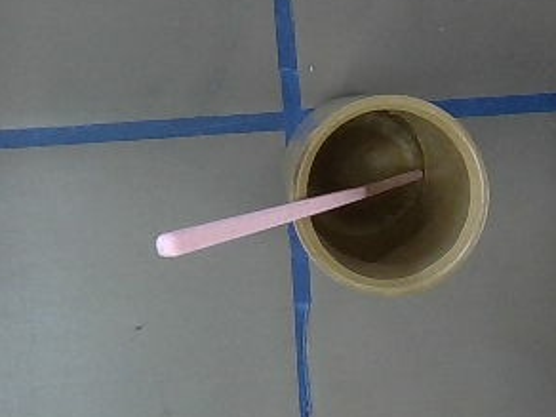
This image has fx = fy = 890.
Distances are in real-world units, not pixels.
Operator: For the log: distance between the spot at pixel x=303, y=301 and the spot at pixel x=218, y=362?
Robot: 2.4 in
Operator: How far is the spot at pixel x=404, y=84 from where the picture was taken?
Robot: 19.0 in
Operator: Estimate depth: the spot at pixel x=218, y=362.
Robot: 19.7 in
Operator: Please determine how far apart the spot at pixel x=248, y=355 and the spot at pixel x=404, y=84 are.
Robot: 6.8 in
